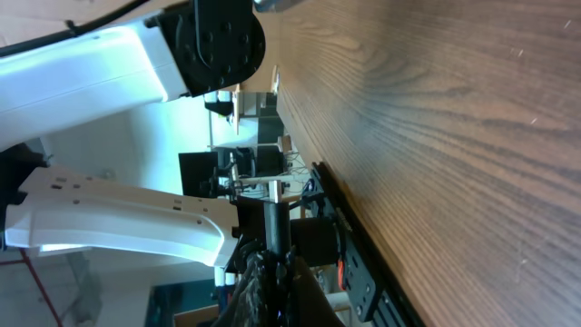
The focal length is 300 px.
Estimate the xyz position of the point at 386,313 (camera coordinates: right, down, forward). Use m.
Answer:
(0.100, 0.154, 0.297)

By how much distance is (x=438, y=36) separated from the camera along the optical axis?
0.23 metres

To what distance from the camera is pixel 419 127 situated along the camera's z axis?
260 millimetres

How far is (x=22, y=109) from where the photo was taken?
19.9 centimetres

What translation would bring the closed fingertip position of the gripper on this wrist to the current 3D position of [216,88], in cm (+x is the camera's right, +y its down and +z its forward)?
(-5.2, -8.9, 12.0)

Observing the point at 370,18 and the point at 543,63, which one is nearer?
the point at 543,63

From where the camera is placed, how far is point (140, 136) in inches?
153.61

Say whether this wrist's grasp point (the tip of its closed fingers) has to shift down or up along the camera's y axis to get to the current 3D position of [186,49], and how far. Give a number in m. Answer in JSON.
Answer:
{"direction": "up", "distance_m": 0.110}

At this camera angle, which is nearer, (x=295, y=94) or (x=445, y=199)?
(x=445, y=199)

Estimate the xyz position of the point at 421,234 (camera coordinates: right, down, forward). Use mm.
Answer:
(120, 65, 262)

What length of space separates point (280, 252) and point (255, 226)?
0.816 feet

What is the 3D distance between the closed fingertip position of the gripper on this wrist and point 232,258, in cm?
24.5

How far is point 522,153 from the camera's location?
0.17 metres

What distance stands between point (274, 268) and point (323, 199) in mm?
353

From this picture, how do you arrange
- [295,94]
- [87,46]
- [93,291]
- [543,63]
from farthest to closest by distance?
[93,291], [295,94], [87,46], [543,63]

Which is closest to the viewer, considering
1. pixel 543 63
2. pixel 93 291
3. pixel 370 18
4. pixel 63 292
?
pixel 543 63

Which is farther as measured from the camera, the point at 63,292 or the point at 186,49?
the point at 63,292

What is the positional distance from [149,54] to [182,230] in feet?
0.57

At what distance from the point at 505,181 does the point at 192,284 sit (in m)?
4.24

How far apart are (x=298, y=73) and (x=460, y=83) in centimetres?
43.3

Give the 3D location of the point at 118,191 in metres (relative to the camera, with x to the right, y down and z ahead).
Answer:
(-0.167, 0.028, 0.288)

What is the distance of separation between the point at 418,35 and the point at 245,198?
251 mm

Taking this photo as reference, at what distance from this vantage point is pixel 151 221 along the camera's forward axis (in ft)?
0.93

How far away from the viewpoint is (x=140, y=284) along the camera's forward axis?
3.94 m

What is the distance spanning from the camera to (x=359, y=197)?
0.37 metres

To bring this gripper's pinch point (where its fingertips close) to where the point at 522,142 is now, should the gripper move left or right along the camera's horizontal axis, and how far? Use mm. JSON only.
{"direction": "right", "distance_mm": 140}

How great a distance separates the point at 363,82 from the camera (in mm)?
353
